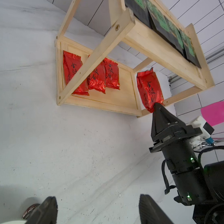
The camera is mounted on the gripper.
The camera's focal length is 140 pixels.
the red pouch at (149, 91) horizontal side vs hand:
Right
the red pouch at (149, 91) depth along approach from the fingertips:
0.25 metres
